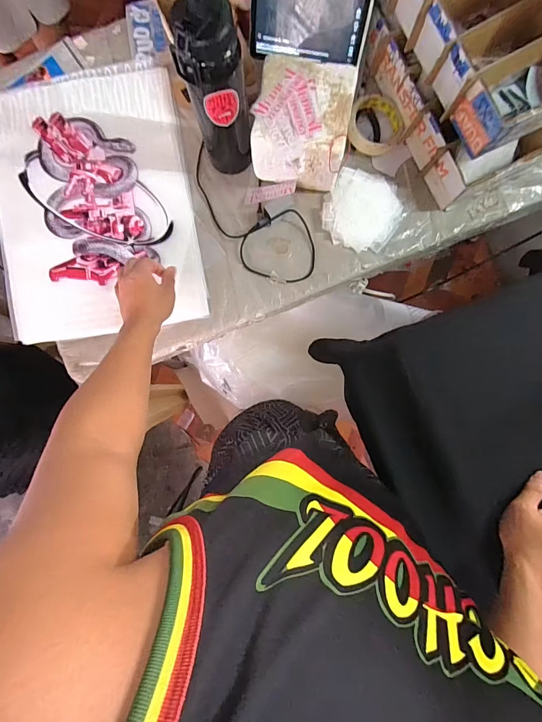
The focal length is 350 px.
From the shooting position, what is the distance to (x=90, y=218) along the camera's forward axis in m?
0.62

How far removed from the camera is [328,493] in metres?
0.28

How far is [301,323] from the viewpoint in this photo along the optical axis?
800 mm

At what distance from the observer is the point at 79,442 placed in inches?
12.86

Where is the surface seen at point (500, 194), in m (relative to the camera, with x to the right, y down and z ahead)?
(0.399, -0.290, 0.611)

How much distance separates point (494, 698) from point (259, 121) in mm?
636

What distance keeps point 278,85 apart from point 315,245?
23.4 cm

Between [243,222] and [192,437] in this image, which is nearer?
[243,222]

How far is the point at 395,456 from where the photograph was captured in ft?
1.59

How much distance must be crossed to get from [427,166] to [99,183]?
0.57 m

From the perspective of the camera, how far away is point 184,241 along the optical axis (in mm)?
620

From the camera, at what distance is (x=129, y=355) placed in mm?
439

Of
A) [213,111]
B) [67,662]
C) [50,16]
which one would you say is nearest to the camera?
[67,662]

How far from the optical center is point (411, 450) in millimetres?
476

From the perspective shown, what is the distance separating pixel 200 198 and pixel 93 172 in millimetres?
196

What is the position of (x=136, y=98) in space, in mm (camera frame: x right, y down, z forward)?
(-242, -471, 630)

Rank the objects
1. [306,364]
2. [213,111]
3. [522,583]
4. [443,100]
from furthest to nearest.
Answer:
[306,364], [443,100], [213,111], [522,583]

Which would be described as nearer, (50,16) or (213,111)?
(213,111)

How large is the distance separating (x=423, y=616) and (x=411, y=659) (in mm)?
45

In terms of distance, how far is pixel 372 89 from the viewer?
24.47 inches

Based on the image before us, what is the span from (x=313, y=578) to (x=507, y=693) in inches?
5.15

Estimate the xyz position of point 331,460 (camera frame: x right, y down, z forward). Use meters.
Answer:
(0.068, 0.112, 0.394)

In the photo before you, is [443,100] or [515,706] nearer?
[515,706]
